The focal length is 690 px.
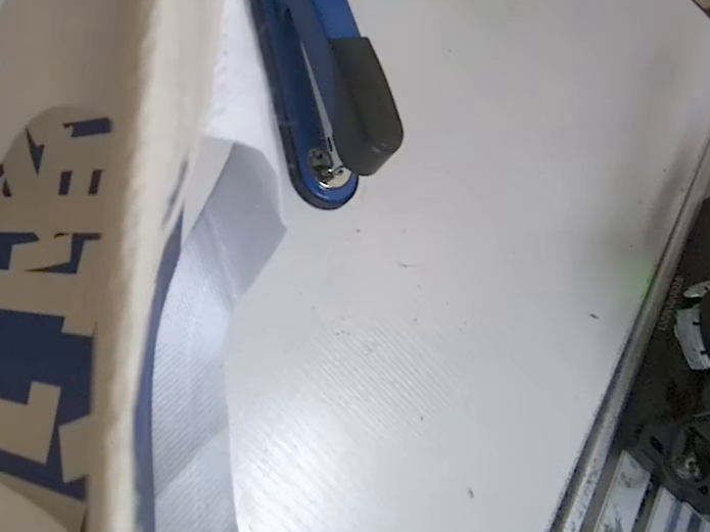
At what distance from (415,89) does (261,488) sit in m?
0.252

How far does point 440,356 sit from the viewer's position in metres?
0.428

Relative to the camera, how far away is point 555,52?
21.40 inches

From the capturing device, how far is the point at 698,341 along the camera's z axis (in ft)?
1.666

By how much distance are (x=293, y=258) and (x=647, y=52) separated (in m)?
0.345

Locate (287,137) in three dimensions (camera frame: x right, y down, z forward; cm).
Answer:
(-3.9, -6.8, 39.6)

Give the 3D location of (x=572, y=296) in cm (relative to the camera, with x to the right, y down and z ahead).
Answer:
(12.1, 1.5, 49.5)

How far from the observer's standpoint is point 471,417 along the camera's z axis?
430 millimetres

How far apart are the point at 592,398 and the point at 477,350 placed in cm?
8.1

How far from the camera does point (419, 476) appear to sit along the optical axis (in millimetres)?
402

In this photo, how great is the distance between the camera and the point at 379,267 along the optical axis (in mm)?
419

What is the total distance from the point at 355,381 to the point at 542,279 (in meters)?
0.151

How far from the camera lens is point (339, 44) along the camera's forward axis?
369 millimetres

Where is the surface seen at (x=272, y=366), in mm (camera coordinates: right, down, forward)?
(-45, 49, 366)

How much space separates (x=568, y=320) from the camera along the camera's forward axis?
0.488m

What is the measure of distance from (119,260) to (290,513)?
0.976 feet

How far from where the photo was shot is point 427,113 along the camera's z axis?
46.6 cm
